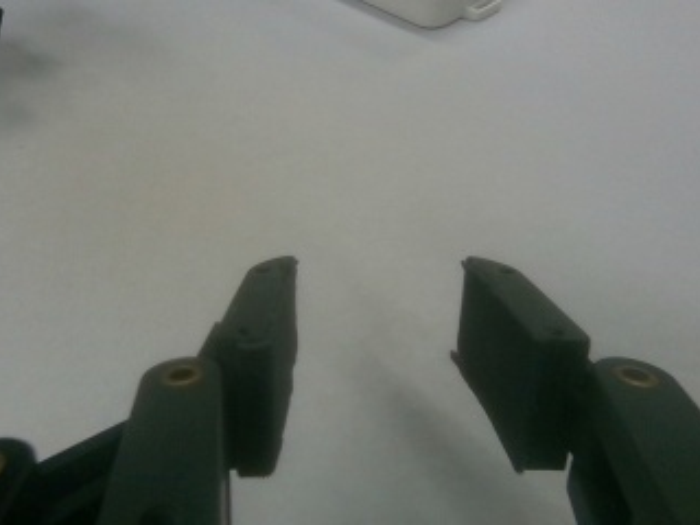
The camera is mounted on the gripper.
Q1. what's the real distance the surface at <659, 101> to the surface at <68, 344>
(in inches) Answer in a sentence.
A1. The distance separating the surface at <659, 101> and the surface at <68, 344> is roughly 10.1 inches.

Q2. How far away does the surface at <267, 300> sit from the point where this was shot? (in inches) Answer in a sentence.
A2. The surface at <267, 300> has a depth from the camera of 3.2 inches.

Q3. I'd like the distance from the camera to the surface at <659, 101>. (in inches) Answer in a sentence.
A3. Measured from the camera, the surface at <659, 101> is 8.2 inches away.

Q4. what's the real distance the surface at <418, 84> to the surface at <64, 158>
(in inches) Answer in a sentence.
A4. From the surface at <418, 84> to the surface at <64, 158> it is 6.9 inches.

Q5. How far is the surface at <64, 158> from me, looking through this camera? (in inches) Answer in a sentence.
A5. The surface at <64, 158> sits 8.8 inches from the camera.

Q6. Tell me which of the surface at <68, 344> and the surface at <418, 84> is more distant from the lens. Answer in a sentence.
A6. Comparing the surface at <418, 84> and the surface at <68, 344>, the more distant object is the surface at <418, 84>.

